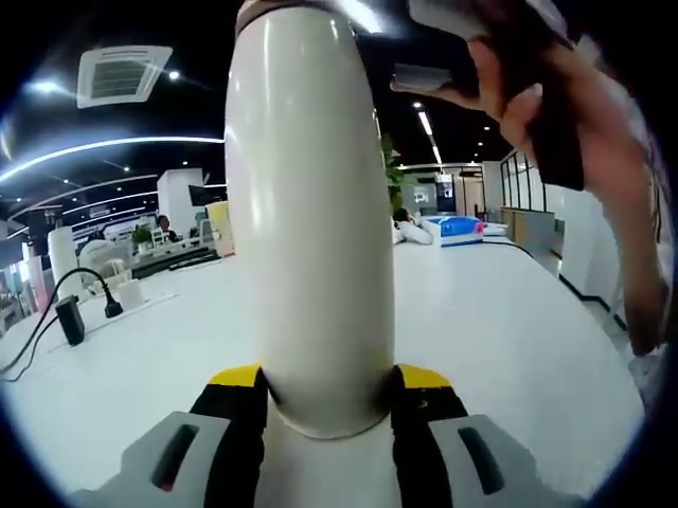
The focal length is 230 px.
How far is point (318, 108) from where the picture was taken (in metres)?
0.060

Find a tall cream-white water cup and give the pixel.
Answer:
(308, 212)

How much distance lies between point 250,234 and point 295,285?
0.92 inches

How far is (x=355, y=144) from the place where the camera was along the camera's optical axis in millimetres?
67

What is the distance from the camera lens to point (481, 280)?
0.277m

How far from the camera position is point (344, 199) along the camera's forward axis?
68mm

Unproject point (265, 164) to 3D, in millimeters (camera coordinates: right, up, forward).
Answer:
(-25, 31, 63)

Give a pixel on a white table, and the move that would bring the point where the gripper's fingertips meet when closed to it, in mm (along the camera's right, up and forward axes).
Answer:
(499, 318), offset (158, -6, 53)

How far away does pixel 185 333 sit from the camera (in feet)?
0.623

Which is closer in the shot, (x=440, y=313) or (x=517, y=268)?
(x=440, y=313)

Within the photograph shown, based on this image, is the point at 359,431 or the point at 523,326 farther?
the point at 523,326

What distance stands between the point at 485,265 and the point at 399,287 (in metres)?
0.182

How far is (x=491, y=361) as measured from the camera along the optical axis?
0.125m

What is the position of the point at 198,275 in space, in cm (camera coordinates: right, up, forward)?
(-33.1, -3.4, 43.8)

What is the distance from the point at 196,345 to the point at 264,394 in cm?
13.4

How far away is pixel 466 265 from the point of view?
14.28 inches

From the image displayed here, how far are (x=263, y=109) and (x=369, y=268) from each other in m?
0.066

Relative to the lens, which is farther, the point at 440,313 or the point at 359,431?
the point at 440,313

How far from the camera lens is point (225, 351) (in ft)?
0.535
